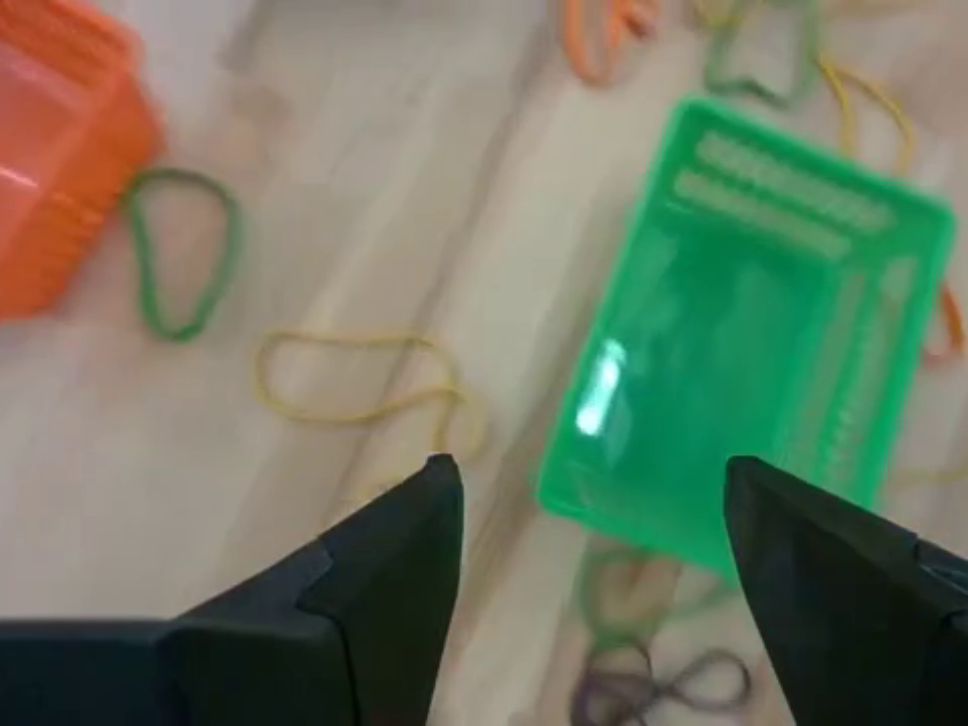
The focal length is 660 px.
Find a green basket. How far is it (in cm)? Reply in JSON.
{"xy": [749, 355], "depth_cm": 27.9}
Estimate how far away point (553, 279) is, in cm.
27.3
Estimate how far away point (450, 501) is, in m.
0.091
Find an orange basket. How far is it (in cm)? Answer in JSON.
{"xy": [23, 130], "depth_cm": 24.8}
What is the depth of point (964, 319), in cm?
29.4
